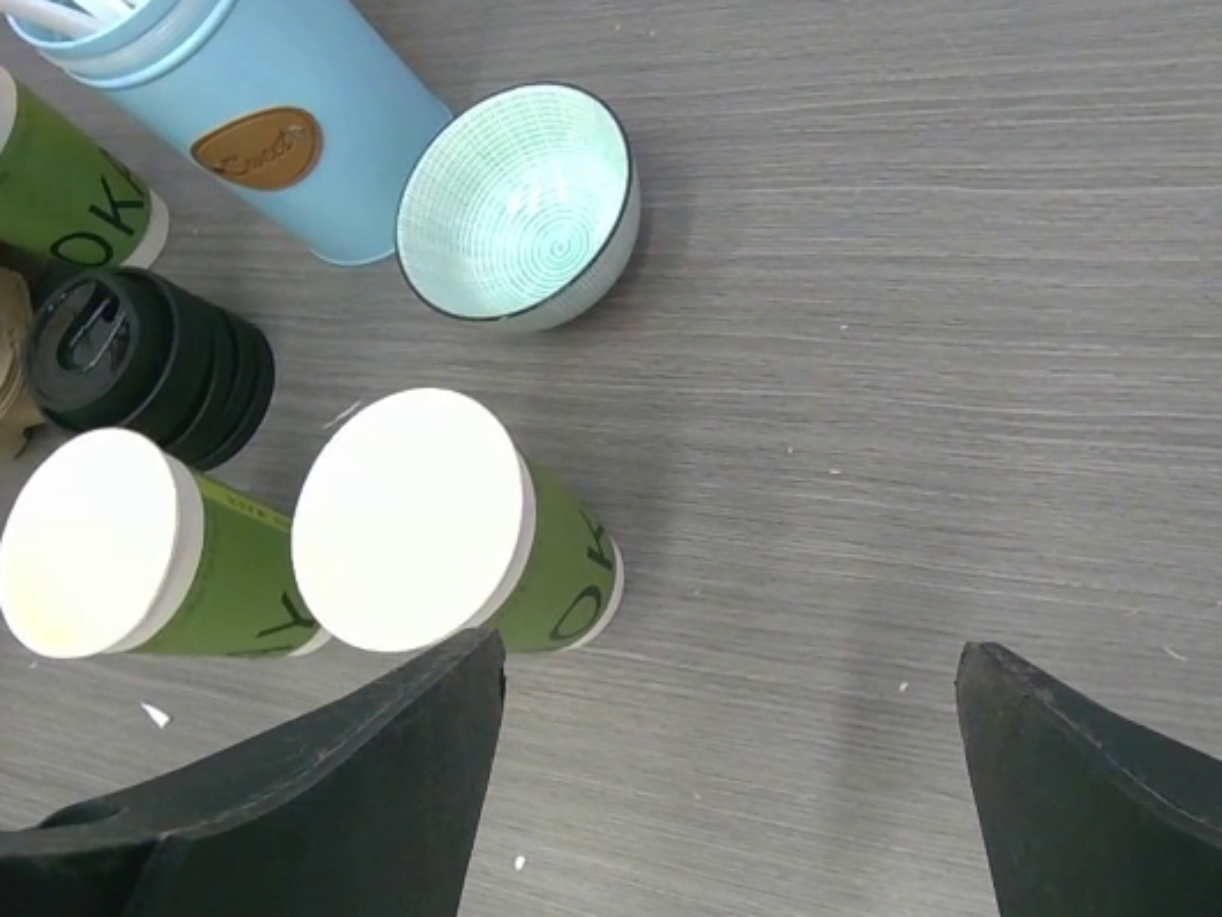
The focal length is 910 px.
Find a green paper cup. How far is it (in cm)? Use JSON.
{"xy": [75, 206], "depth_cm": 47.2}
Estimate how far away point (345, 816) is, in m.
0.092
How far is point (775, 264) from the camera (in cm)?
39.9
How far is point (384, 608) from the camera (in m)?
0.288
